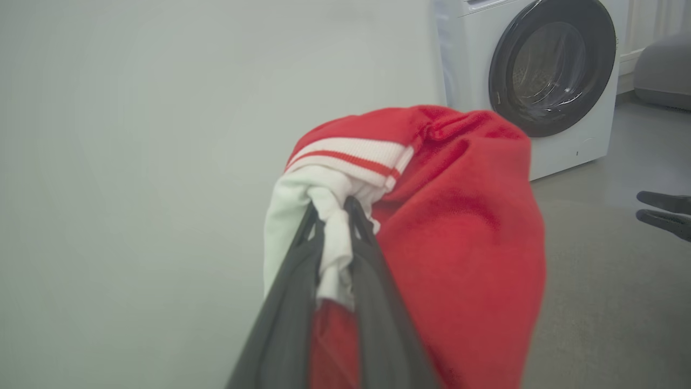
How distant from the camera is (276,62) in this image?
48.0 cm

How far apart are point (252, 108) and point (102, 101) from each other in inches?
7.94

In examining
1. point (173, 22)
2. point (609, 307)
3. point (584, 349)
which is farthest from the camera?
point (173, 22)

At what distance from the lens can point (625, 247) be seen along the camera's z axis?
0.389 meters

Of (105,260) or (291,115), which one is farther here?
(291,115)

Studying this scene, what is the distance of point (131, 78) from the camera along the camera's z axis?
344 mm

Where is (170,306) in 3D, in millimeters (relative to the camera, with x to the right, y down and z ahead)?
(-261, 183, 389)

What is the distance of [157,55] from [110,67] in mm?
60

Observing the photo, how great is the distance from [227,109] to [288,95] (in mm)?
123

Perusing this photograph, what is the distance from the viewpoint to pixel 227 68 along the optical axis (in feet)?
1.393

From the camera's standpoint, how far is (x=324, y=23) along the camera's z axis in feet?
1.776

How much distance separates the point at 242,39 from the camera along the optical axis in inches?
17.15

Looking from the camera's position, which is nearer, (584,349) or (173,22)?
(584,349)

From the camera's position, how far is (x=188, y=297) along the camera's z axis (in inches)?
15.94

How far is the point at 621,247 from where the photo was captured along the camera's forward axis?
39.0 centimetres

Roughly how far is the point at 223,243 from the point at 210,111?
214mm

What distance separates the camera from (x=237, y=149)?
0.444 metres

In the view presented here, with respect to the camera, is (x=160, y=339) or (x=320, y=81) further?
(x=320, y=81)

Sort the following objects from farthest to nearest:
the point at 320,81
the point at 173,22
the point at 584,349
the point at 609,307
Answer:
the point at 320,81 > the point at 173,22 > the point at 609,307 > the point at 584,349

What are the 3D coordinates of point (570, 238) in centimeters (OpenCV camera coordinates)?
(39.4, 9.1, 43.9)

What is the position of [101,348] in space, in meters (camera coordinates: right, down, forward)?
(-0.326, 0.221, 0.335)

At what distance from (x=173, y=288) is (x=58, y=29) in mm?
367

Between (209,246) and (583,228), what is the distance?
643 mm
